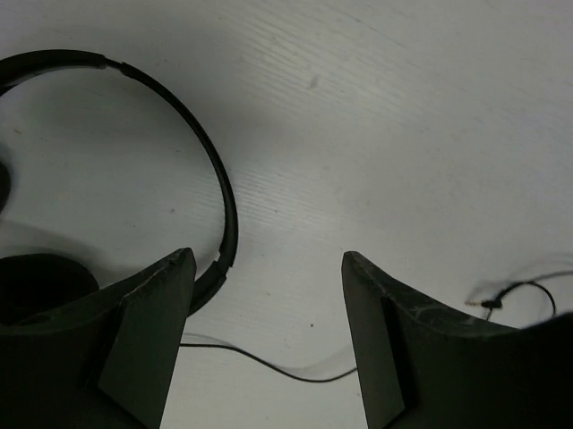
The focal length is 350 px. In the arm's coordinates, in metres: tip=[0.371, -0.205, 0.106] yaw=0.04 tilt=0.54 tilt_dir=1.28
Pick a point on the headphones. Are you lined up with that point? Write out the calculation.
Headphones: pixel (21, 272)
Going straight down, the gripper lands at: (247, 194)
Error right in the image: about -0.129 m
Error up in the image: about -0.028 m
Image right, in the arm's axes = (cos(yaw), sin(yaw)) = (cos(0.04), sin(0.04)) = (0.999, 0.040)
Image up, in the arm's axes = (-sin(yaw), cos(yaw)) = (-0.040, 0.999)
Move = error right * image right + error up * image up = -0.129 * (0.999, 0.040) + (-0.028) * (-0.040, 0.999) = (-0.128, -0.033) m
Target = tip + move = (0.371, -0.205) + (-0.128, -0.033) = (0.243, -0.238) m
Distance to move = sqrt((-0.128)^2 + (-0.033)^2) = 0.132 m
Lined up (within 0.02 m)? 0.132 >= 0.02, so no
